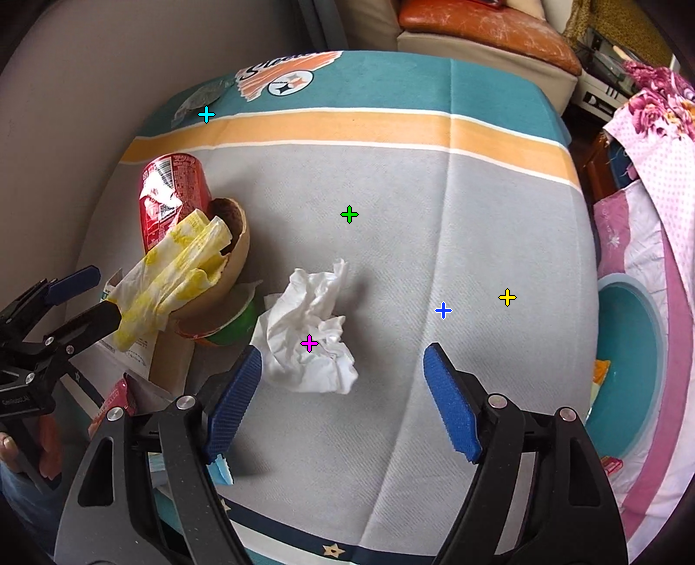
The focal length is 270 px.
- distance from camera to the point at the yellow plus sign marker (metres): 0.15
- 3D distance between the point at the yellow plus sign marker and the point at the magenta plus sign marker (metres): 0.13
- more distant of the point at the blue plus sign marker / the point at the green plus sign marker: point at the green plus sign marker
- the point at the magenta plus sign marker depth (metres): 0.13
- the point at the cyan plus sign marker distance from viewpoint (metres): 0.28
